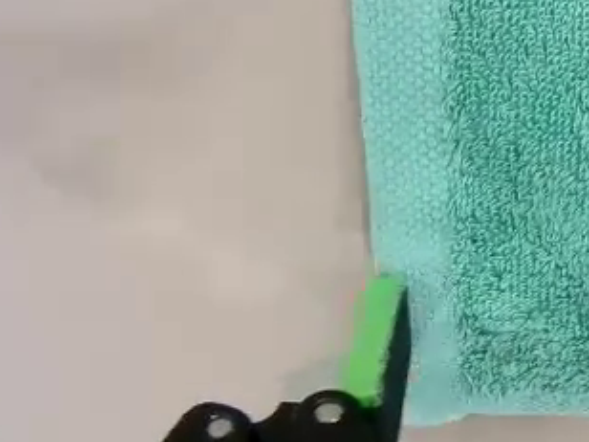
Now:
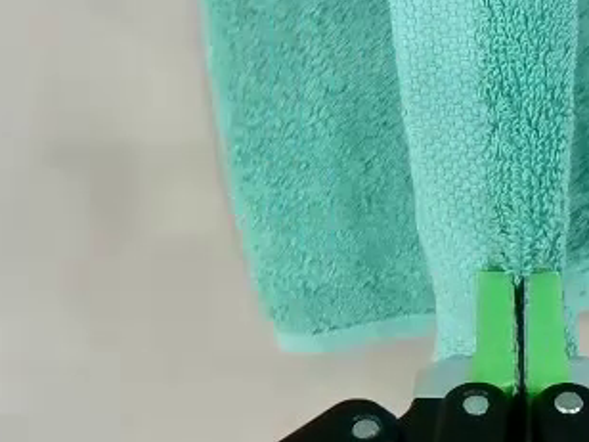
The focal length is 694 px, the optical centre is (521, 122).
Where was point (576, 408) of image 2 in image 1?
on the gripper
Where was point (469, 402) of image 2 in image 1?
on the gripper
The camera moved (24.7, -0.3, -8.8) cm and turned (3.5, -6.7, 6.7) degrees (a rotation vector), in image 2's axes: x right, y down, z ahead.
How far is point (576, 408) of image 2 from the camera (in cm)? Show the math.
Match in image 1: it moves with the camera, so can't triangulate
Estimated depth ≈ 10.3 cm
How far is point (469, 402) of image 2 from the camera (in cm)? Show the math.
Match in image 1: it moves with the camera, so can't triangulate
Estimated depth ≈ 10.4 cm
